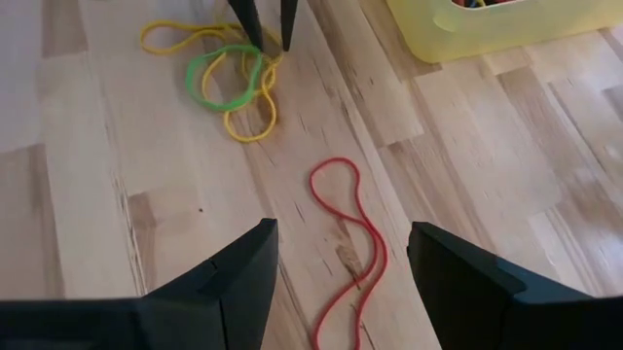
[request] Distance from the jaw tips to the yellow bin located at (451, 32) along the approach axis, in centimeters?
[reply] 15.1 cm
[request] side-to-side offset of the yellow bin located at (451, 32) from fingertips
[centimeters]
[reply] Right 8.5 cm
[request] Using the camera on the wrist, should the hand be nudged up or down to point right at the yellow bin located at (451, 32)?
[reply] Up
